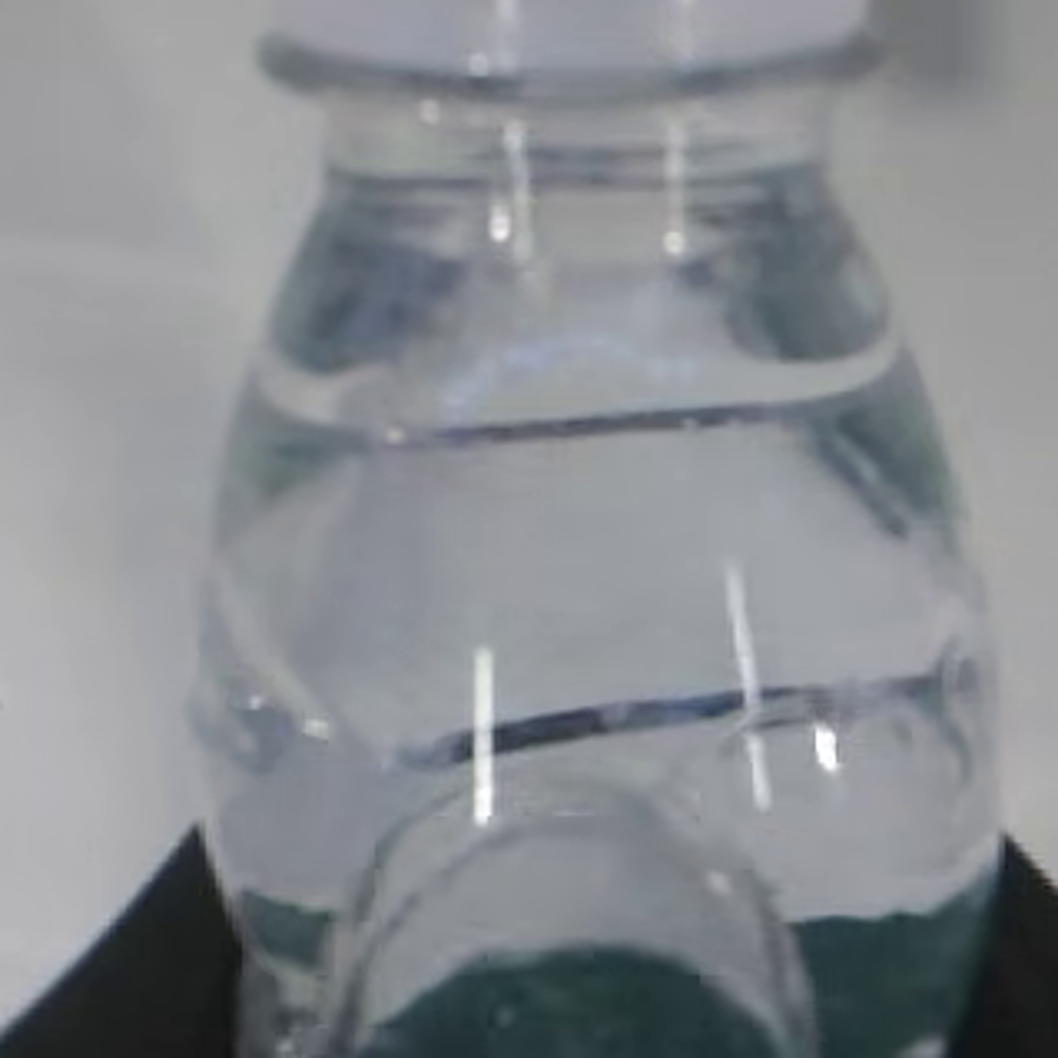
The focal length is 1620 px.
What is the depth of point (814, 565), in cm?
20.6
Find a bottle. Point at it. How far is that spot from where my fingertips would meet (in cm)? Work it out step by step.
Where the fingertips would meet: at (586, 829), depth ≈ 12.1 cm
Bottle: at (595, 519), depth ≈ 20.6 cm
Forward = object depth - fingertip depth = 20.6 - 12.1 = 8.5 cm
Right of the fingertips ≈ 0.0 cm
Down from the fingertips ≈ -2.2 cm
Straight-line distance = √(forward² + right² + down²) = √(8.5² + 0.0² + (-2.2)²) = 8.8 cm
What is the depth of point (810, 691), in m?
0.209
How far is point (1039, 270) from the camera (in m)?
0.193
